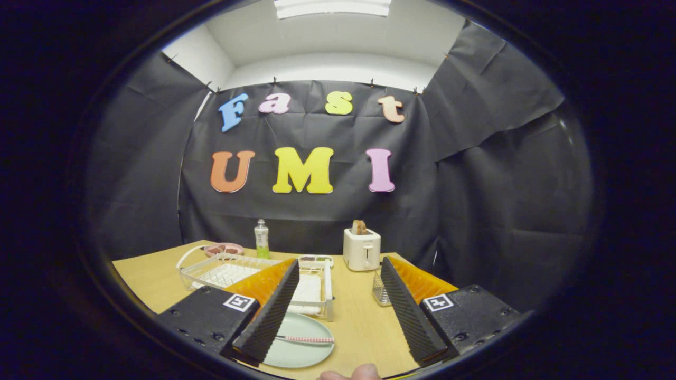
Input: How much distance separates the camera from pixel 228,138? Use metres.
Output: about 0.880 m
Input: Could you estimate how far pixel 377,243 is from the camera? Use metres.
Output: about 0.615 m
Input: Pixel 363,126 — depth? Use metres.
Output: about 1.053 m
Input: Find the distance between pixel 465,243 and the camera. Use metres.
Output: about 0.702 m
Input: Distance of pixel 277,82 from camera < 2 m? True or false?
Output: true
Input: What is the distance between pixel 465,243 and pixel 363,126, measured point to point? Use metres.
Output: about 1.036 m
